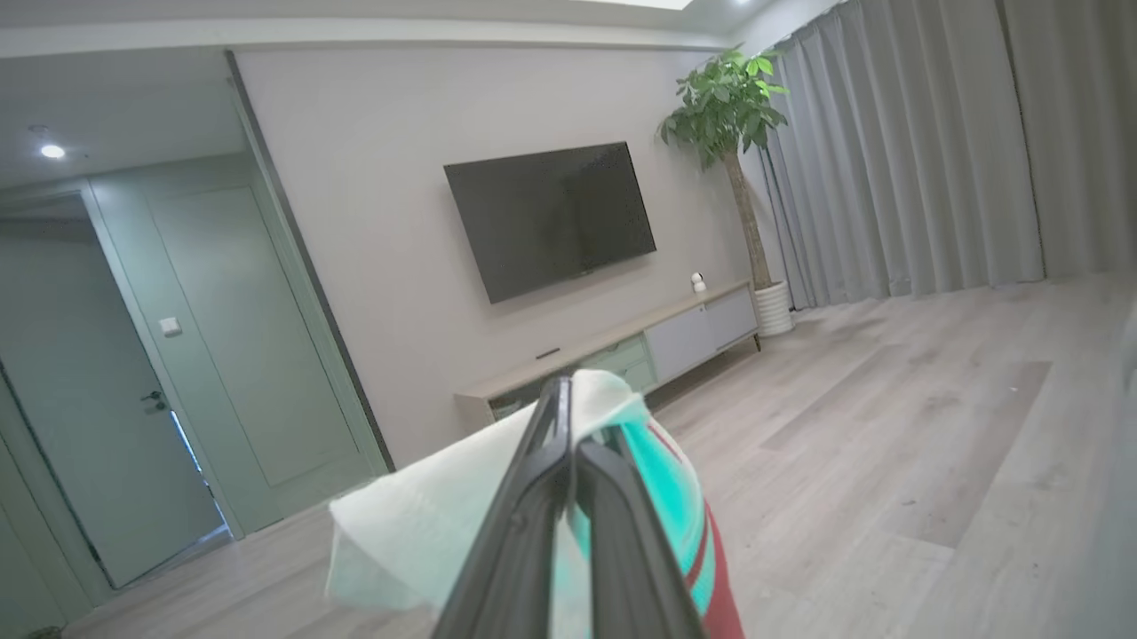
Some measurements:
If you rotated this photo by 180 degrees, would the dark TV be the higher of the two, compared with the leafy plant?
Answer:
yes
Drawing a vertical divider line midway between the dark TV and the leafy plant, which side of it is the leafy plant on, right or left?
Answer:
right
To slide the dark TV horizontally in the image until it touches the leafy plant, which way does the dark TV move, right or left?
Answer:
right
